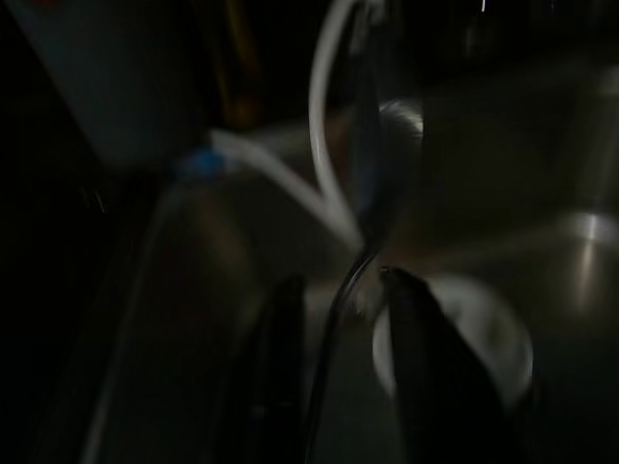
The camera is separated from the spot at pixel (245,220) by 37.4 centimeters.
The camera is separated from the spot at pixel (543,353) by 35.5 centimeters.
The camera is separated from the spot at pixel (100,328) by 25.6 centimeters.
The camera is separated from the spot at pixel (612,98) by 35.3 centimeters.
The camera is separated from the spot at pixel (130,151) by 32.8 centimeters.
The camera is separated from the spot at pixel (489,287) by 40.3 centimeters.
